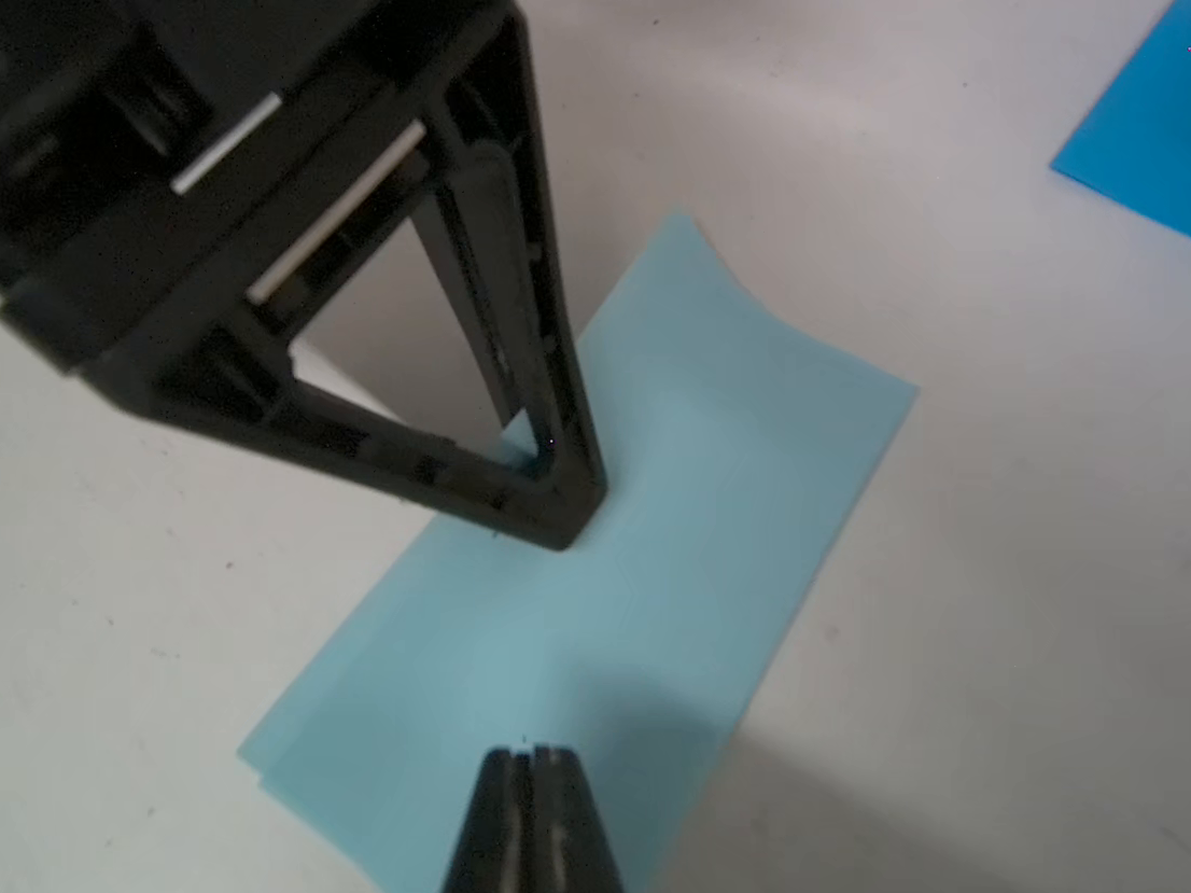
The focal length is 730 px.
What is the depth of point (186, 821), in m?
0.119
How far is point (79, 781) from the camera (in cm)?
12.4
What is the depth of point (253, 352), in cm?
7.8
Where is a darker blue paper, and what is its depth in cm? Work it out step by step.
Position in the image: (606, 651)
Edge pixels: (385, 890), (826, 345)
Size in the image = sqrt((826 - 385)**2 + (890 - 345)**2) = 701 px
Actual size ~ 12.1 cm
Distance from the camera = focal length * actual size / size in the image = 730 * 12.1 / 701 = 12.6 cm
